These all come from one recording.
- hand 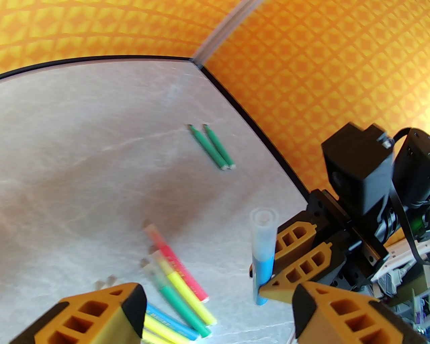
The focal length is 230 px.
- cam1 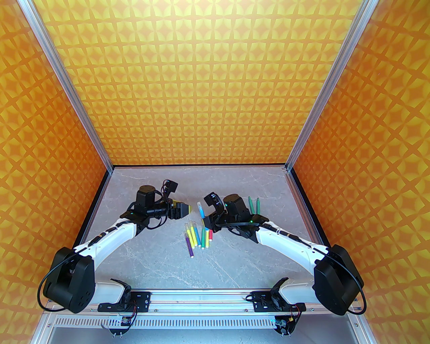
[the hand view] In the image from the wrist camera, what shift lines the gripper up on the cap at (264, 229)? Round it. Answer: 3 cm right, 1 cm up
